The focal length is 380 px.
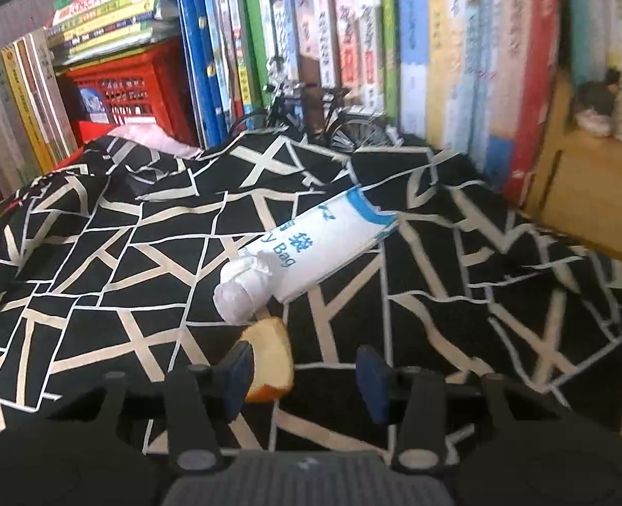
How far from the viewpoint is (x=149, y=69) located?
0.355 m

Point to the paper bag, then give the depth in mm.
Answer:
(313, 250), 298 mm

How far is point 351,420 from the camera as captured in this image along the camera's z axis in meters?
0.203

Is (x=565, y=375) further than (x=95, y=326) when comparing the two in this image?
No

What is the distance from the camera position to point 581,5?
0.632 feet

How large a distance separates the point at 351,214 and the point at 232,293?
0.127 metres

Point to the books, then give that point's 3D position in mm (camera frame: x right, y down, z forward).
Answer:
(415,35), at (93, -194, 290)

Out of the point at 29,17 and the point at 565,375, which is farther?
the point at 29,17

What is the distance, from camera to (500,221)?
26.6 cm

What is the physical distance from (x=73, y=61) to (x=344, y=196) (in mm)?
423

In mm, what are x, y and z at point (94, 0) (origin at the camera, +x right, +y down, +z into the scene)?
(-270, -319, 340)

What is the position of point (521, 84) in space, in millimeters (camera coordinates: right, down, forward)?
(174, -140, 258)

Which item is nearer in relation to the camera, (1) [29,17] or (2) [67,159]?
(2) [67,159]

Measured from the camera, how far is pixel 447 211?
1.009 ft

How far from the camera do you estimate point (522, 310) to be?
24.2 cm

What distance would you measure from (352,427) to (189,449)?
0.162 m

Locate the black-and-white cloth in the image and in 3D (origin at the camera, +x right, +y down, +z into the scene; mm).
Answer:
(108,265), at (-184, 10, 313)

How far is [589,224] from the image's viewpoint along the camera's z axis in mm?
260

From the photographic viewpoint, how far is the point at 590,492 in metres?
0.038

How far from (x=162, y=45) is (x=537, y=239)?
0.400 meters
